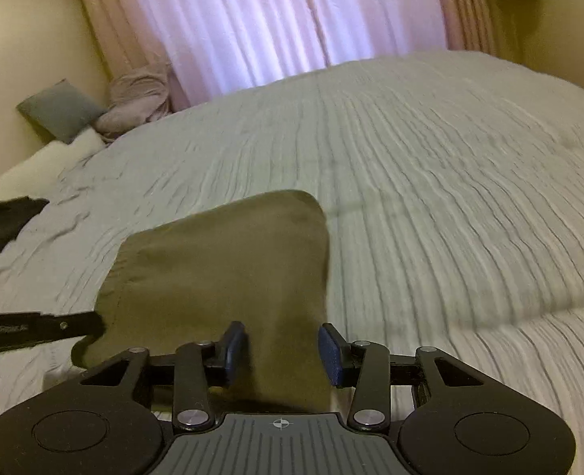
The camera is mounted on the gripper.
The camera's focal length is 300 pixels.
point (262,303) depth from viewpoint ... 175 mm
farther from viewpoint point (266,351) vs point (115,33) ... Point (115,33)
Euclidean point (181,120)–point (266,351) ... 1172 mm
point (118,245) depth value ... 380 mm
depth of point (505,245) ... 193 mm
